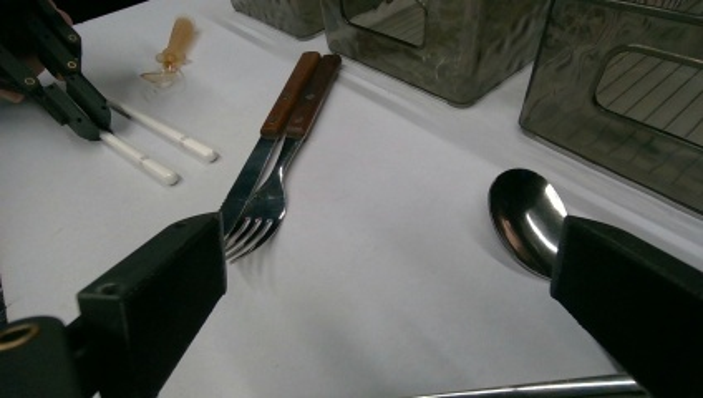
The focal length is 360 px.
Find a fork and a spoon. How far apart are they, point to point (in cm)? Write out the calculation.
Fork: at (262, 216), depth ~ 19.1 cm
Spoon: at (528, 211), depth ~ 15.5 cm
Offset across the image ~ 12.3 cm
Depth offset = 19.1 - 15.5 = 3.6 cm
Total distance = sqrt(offset across the image**2 + depth offset**2) = sqrt(12.3**2 + 3.6**2) = 12.8 cm
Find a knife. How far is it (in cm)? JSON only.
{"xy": [274, 125], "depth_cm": 23.2}
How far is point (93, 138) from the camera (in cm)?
26.1
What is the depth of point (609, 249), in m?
0.07
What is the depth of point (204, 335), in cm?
15.3
